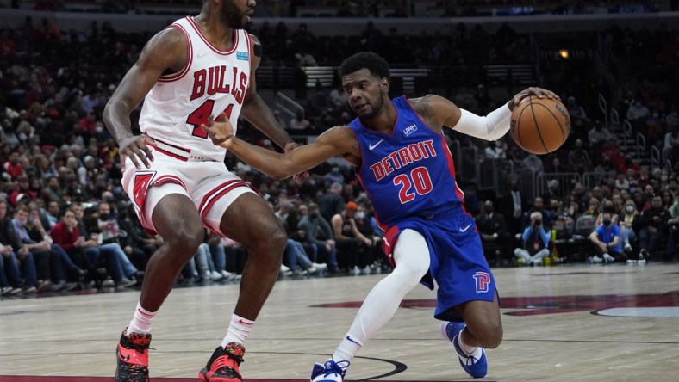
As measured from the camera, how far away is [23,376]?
5.28 meters

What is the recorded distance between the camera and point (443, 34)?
3033 cm

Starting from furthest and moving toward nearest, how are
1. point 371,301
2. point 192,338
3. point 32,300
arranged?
1. point 32,300
2. point 192,338
3. point 371,301

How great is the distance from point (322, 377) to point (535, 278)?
9836mm

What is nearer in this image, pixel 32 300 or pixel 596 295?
pixel 596 295

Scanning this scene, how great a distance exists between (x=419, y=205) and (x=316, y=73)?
2221 cm

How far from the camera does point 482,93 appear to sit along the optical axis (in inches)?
1066

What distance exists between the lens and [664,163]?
24.8 m

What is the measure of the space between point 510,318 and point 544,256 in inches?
453

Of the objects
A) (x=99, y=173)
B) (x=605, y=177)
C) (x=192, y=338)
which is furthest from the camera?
(x=605, y=177)

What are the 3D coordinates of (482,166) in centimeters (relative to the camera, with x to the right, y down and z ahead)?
(334, -57, 2370)

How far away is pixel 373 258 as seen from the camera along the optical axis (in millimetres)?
18984

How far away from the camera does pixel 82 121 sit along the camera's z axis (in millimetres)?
19406

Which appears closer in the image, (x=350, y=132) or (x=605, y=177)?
(x=350, y=132)

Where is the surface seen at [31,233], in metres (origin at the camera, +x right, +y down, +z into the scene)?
(-4.26, 0.59, 14.05)

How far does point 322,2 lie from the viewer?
3084cm

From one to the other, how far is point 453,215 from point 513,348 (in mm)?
1189

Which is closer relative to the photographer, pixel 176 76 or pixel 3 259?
pixel 176 76

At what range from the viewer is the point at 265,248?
5004 millimetres

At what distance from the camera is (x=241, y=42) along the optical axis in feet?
18.0

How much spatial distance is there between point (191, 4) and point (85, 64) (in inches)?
261

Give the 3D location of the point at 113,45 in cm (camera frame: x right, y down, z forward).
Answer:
(-552, -356, 2483)

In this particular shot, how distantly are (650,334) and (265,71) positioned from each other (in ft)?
69.0
